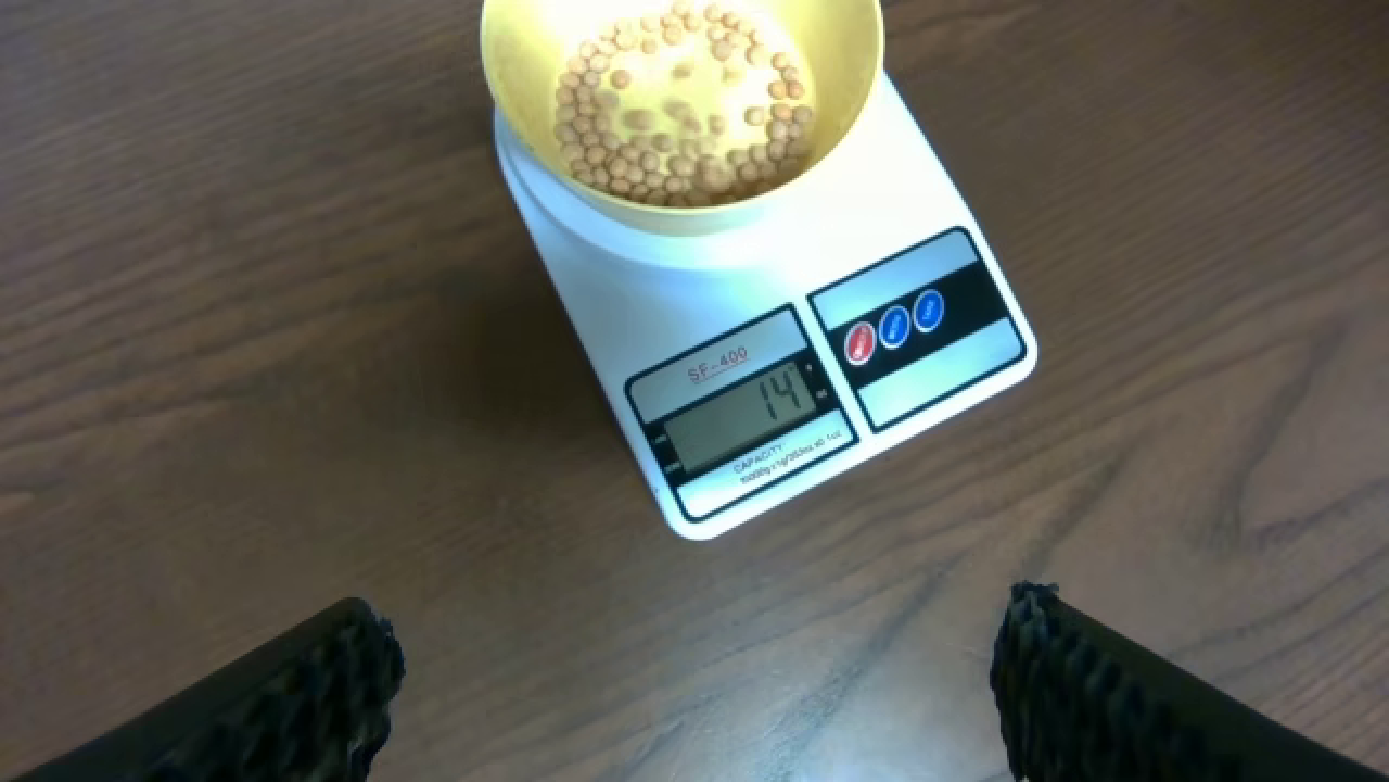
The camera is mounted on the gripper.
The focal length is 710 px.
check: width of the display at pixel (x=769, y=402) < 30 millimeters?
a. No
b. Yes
b.
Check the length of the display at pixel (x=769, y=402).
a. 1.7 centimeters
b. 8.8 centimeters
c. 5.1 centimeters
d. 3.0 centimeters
c.
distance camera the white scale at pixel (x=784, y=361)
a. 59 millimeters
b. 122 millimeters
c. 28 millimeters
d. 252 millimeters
d.
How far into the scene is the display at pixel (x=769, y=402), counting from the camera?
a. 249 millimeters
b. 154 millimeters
a.
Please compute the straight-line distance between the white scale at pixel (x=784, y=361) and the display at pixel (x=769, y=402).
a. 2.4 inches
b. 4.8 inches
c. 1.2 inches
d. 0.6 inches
d.
